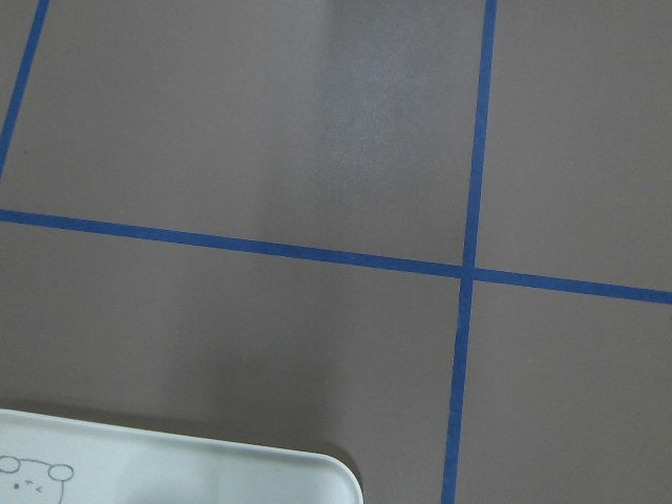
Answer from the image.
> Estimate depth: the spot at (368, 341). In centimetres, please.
38.4 cm
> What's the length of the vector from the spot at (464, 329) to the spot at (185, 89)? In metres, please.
0.311 m
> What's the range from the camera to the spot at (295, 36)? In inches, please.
16.9 in
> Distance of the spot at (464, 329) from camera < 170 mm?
no
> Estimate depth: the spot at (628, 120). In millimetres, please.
412 mm
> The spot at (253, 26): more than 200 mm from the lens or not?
yes
